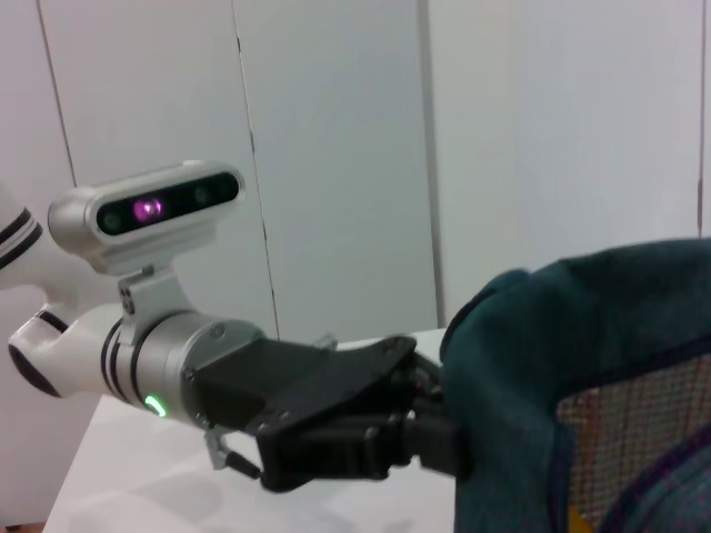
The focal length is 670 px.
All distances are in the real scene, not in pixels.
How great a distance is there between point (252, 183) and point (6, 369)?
61.1 cm

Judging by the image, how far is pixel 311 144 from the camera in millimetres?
1354

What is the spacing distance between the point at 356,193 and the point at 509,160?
436mm

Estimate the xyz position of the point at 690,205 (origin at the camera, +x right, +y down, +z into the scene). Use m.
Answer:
(0.311, -0.060, 0.646)

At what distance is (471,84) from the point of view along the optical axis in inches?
44.56

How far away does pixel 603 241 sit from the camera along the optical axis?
2.618ft

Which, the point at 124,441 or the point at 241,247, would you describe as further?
the point at 241,247

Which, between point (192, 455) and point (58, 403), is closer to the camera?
point (192, 455)

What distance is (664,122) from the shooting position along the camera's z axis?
662mm

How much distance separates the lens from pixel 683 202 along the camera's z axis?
655 mm

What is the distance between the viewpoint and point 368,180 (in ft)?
4.547

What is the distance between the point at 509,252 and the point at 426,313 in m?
0.433

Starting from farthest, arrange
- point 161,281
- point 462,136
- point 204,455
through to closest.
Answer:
point 462,136 → point 204,455 → point 161,281

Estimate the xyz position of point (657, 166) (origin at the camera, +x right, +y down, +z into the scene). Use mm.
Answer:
(296, -104, 684)

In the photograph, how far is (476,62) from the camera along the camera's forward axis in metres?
1.101

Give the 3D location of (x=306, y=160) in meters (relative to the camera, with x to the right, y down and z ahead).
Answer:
(-0.115, -0.220, 1.358)

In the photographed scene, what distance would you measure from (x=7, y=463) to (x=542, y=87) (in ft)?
4.134

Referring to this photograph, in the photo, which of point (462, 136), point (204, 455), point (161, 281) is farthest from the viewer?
point (462, 136)

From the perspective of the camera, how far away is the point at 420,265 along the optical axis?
1.439m

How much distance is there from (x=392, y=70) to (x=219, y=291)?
0.569 metres

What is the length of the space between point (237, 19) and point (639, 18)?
0.831 metres

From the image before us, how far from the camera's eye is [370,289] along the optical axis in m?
1.432
